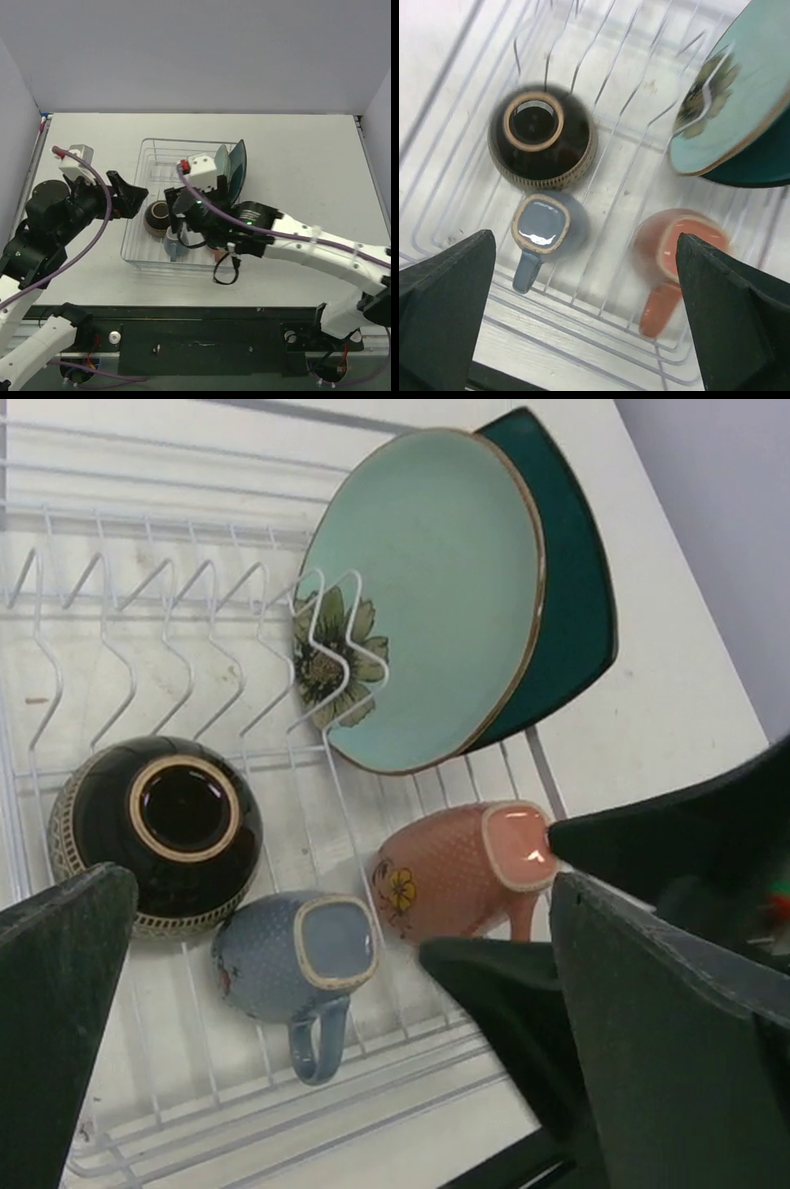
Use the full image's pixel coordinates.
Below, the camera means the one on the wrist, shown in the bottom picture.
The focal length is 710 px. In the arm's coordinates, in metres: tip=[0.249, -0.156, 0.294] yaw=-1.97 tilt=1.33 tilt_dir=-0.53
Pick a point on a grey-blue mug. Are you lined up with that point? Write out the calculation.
Grey-blue mug: at (295, 960)
Where the gripper would land if it went straight down: (105, 1018)
Offset right in the image ≈ 0.061 m
Offset up in the image ≈ 0.017 m
Image right, in the arm's axes = (cos(yaw), sin(yaw)) = (cos(-1.97), sin(-1.97)) = (-0.389, -0.921)
Image up, in the arm's axes = (-sin(yaw), cos(yaw)) = (0.921, -0.389)
Move = offset right * image right + offset up * image up = 0.061 * (-0.389, -0.921) + 0.017 * (0.921, -0.389) = (-0.008, -0.063) m
Goal = tip + move = (0.249, -0.156) + (-0.008, -0.063) = (0.241, -0.219) m
Distance to move = sqrt((-0.008)^2 + (-0.063)^2) = 0.064 m
Lined up (within 0.02 m)? 0.064 >= 0.02, so no
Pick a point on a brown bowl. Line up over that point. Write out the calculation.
Brown bowl: at (154, 834)
Where the gripper would land if it went straight down: (105, 1018)
Offset right in the image ≈ -0.003 m
Offset up in the image ≈ 0.075 m
Image right, in the arm's axes = (cos(yaw), sin(yaw)) = (cos(-1.97), sin(-1.97)) = (-0.389, -0.921)
Image up, in the arm's axes = (-sin(yaw), cos(yaw)) = (0.921, -0.389)
Move = offset right * image right + offset up * image up = -0.003 * (-0.389, -0.921) + 0.075 * (0.921, -0.389) = (0.070, -0.026) m
Goal = tip + move = (0.249, -0.156) + (0.070, -0.026) = (0.319, -0.182) m
Distance to move = sqrt(0.070^2 + (-0.026)^2) = 0.075 m
Lined up before the move (within 0.02 m)? 0.075 >= 0.02, so no
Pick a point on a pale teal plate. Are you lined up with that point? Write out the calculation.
Pale teal plate: at (428, 597)
Where the gripper would land if it went straight down: (105, 1018)
Offset right in the image ≈ 0.127 m
Offset up in the image ≈ 0.232 m
Image right, in the arm's axes = (cos(yaw), sin(yaw)) = (cos(-1.97), sin(-1.97)) = (-0.389, -0.921)
Image up, in the arm's axes = (-sin(yaw), cos(yaw)) = (0.921, -0.389)
Move = offset right * image right + offset up * image up = 0.127 * (-0.389, -0.921) + 0.232 * (0.921, -0.389) = (0.164, -0.207) m
Goal = tip + move = (0.249, -0.156) + (0.164, -0.207) = (0.413, -0.363) m
Distance to move = sqrt(0.164^2 + (-0.207)^2) = 0.264 m
Lined up (within 0.02 m)? 0.264 >= 0.02, so no
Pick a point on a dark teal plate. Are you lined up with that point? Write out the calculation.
Dark teal plate: at (576, 582)
Where the gripper would land if it went straight down: (105, 1018)
Offset right in the image ≈ 0.177 m
Offset up in the image ≈ 0.215 m
Image right, in the arm's axes = (cos(yaw), sin(yaw)) = (cos(-1.97), sin(-1.97)) = (-0.389, -0.921)
Image up, in the arm's axes = (-sin(yaw), cos(yaw)) = (0.921, -0.389)
Move = offset right * image right + offset up * image up = 0.177 * (-0.389, -0.921) + 0.215 * (0.921, -0.389) = (0.129, -0.247) m
Goal = tip + move = (0.249, -0.156) + (0.129, -0.247) = (0.378, -0.403) m
Distance to move = sqrt(0.129^2 + (-0.247)^2) = 0.279 m
Lined up (within 0.02 m)? 0.279 >= 0.02, so no
